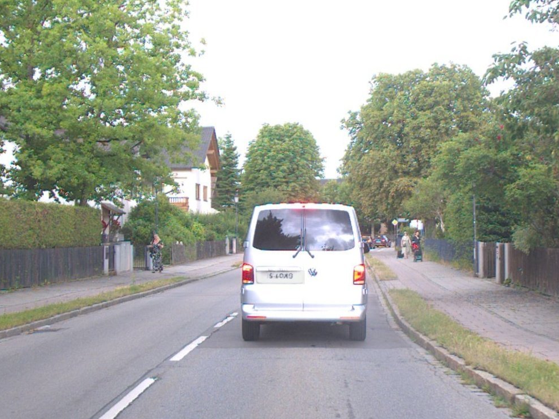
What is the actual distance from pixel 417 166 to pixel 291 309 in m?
52.6

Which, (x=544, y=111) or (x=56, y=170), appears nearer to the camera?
(x=544, y=111)

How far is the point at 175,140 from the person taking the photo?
3345cm

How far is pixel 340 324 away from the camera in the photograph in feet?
42.1

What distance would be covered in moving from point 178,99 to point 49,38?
4.61m

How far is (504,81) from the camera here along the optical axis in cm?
1408

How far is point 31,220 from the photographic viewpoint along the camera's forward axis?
25699 millimetres

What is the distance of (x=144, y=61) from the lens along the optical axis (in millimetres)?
29421

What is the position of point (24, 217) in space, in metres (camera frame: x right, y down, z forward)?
(-6.93, 0.21, 25.23)

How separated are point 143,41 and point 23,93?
4.31 meters

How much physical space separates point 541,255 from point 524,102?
8.43 metres

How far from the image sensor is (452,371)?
10.3 meters

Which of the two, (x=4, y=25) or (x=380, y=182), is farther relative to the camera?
(x=380, y=182)

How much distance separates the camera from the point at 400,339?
1338 centimetres

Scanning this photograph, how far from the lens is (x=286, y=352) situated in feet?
40.2

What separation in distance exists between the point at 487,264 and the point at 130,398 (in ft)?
75.4

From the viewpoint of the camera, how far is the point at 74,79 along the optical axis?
30.7 meters

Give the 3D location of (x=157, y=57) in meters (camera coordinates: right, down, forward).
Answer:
(-4.08, -4.87, 31.08)

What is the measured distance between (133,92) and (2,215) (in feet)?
28.0

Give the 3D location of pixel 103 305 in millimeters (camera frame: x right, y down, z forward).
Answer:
(-3965, 2064, 20848)

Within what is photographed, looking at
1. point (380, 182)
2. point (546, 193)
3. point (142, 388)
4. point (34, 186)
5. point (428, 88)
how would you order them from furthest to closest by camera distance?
point (380, 182) > point (428, 88) > point (34, 186) > point (546, 193) > point (142, 388)

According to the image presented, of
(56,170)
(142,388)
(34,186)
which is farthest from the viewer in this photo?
(34,186)

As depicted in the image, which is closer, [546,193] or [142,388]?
[142,388]
